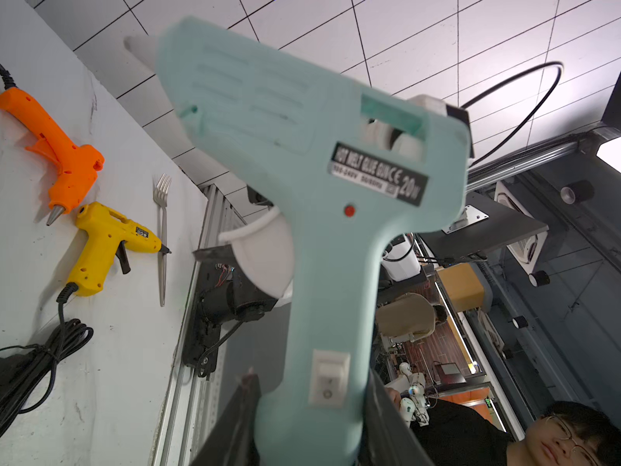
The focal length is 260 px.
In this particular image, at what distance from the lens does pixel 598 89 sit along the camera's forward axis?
0.634 meters

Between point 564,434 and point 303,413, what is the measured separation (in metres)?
1.004

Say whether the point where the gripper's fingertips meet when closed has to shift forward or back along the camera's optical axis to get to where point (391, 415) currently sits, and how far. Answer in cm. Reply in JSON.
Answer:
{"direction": "back", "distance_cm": 2.4}

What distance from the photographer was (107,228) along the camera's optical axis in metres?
0.319

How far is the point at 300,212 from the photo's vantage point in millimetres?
81

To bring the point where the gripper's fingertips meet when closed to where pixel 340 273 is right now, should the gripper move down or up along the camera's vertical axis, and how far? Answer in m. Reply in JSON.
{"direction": "up", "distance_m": 0.039}

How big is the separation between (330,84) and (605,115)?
97.3 cm

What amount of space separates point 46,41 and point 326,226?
52.8 centimetres

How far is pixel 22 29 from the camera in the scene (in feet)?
1.086

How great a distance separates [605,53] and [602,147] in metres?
0.191

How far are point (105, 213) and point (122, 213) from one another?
0.064m

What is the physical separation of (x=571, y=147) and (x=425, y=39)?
0.528 m

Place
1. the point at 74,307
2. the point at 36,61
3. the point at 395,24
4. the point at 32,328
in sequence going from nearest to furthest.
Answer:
the point at 32,328
the point at 74,307
the point at 36,61
the point at 395,24

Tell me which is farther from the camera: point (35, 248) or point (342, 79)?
point (35, 248)

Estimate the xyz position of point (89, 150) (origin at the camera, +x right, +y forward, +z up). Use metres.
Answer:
(-0.293, 0.339, 0.103)

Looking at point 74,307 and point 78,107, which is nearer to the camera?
point 74,307

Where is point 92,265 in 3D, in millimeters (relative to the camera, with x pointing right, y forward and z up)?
(-250, 293, -34)

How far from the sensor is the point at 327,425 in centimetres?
7.2

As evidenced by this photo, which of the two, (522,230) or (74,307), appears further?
(522,230)

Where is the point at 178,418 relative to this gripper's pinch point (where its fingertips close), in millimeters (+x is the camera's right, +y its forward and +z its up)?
(-185, 268, -195)

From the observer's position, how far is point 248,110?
0.275 ft

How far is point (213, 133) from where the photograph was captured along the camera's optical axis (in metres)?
0.082

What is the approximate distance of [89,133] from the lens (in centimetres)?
37.4

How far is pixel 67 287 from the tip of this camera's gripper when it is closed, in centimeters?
31.2

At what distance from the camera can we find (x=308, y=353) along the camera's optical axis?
7.4 centimetres

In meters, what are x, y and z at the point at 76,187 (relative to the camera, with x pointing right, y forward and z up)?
(-0.282, 0.307, 0.051)

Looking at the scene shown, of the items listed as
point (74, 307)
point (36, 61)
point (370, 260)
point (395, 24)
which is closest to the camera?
point (370, 260)
